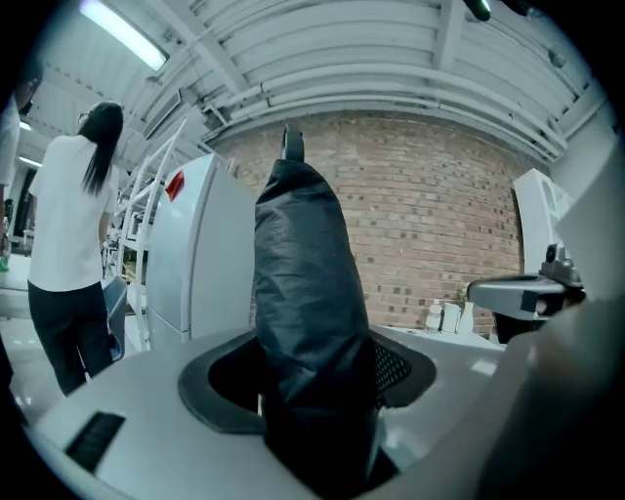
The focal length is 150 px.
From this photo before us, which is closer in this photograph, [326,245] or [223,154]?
[326,245]

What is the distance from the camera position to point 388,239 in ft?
2.954

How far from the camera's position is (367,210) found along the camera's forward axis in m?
0.958

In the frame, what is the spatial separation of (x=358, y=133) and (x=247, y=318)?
69.34 inches

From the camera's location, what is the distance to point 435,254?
803 millimetres

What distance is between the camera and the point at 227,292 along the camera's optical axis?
80.3 cm

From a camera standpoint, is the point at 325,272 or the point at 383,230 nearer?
the point at 325,272

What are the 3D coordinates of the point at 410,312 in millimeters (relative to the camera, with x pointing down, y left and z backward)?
(401, -632, -803)

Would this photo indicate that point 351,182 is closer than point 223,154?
Yes

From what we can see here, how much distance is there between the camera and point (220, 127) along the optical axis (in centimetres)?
135.1

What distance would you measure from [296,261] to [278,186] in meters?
0.058

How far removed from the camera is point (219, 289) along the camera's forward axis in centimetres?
74.4

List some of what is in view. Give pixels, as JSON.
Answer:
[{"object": "umbrella", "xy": [308, 321]}]

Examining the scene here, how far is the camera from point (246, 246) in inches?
37.16

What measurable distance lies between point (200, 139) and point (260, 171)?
1423 millimetres

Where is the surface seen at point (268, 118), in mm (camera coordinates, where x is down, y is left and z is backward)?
(-1563, 518, -1365)

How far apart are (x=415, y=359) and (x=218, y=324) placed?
98.5cm

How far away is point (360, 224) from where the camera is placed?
37.80 inches
